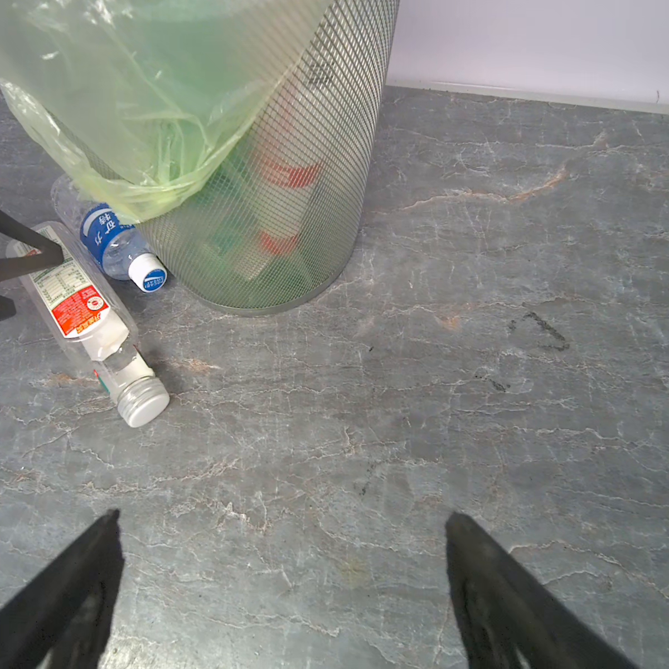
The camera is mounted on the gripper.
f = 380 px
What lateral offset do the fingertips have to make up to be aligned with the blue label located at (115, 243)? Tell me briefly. Maybe 165mm left.
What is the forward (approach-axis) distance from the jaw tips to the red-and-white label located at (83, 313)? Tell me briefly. Still 233mm.
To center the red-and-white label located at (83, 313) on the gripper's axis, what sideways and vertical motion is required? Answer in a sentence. Go 177mm left and 48mm down.
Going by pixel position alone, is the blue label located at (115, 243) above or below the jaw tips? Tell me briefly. In the picture, the blue label located at (115, 243) is above the jaw tips.
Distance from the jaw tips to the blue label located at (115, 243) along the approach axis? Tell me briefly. The blue label located at (115, 243): 293mm.
